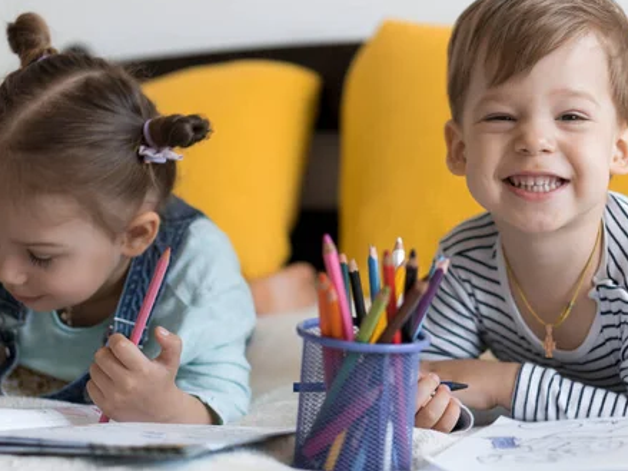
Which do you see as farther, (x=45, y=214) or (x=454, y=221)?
(x=454, y=221)

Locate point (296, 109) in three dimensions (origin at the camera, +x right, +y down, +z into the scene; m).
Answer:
(-0.03, -0.23, 1.85)

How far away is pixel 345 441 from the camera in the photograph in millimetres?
767

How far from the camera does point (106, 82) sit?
1187 mm

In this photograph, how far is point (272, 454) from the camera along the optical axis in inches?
32.8

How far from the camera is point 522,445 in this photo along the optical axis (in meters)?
0.87

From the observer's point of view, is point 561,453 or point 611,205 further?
point 611,205

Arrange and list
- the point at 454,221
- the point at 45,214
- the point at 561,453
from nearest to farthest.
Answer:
the point at 561,453 → the point at 45,214 → the point at 454,221

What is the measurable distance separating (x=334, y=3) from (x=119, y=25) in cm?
47

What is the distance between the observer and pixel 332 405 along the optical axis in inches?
30.1

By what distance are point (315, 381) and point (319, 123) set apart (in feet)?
3.94

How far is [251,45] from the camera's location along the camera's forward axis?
2060 millimetres

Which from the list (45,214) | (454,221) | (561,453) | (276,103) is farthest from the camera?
(276,103)

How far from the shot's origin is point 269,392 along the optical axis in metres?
1.26

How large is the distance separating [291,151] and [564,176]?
84cm

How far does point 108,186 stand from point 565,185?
0.50 metres

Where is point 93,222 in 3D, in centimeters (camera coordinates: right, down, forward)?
(-25, -1, 116)

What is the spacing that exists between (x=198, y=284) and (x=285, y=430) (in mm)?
390

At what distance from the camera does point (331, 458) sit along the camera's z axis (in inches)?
30.4

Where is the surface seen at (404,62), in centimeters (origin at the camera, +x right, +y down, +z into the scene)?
(15, -28, 168)

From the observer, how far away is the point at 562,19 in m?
1.06

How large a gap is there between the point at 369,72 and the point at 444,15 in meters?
0.28

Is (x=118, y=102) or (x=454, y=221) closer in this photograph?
(x=118, y=102)
